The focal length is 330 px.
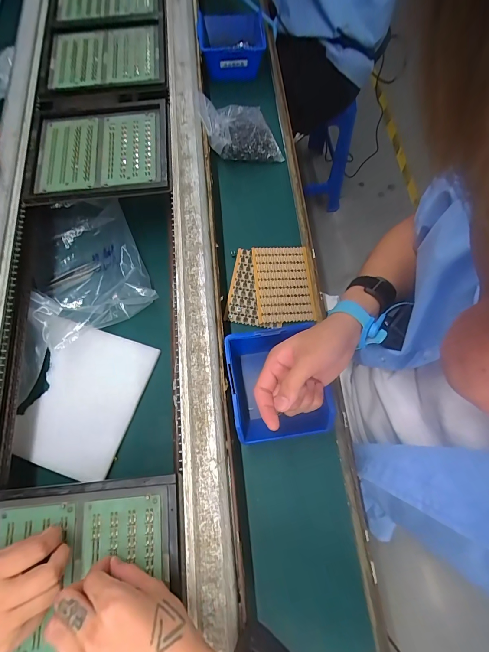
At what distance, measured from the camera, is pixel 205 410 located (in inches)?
15.10

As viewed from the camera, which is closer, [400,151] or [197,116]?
[197,116]

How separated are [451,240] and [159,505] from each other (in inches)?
15.66

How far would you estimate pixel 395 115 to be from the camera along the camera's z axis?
1.21m

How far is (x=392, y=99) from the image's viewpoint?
3.762 feet

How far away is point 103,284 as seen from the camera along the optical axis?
55.0 centimetres

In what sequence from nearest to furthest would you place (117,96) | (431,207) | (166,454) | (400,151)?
(431,207), (166,454), (117,96), (400,151)

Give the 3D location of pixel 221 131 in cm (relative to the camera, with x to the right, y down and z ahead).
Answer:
(-3.8, -32.2, 53.9)

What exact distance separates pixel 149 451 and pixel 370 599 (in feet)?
1.08

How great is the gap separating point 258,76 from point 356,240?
0.92 metres

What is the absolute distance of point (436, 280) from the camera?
0.30m

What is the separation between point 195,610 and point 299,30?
1.13 metres

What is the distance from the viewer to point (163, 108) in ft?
1.71

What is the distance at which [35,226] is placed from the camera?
57.8 centimetres

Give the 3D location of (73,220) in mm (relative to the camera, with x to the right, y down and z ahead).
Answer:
(-304, -189, 580)

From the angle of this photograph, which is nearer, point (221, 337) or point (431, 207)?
point (431, 207)

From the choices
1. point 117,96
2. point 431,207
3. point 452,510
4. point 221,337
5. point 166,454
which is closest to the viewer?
point 452,510

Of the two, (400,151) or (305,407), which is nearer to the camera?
(305,407)

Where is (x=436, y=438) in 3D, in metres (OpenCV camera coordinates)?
(0.198, 0.115, 0.335)

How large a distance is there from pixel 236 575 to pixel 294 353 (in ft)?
0.79

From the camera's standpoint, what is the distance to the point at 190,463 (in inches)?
14.54

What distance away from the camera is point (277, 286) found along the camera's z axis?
1.624 ft

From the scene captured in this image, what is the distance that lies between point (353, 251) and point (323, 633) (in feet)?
4.24
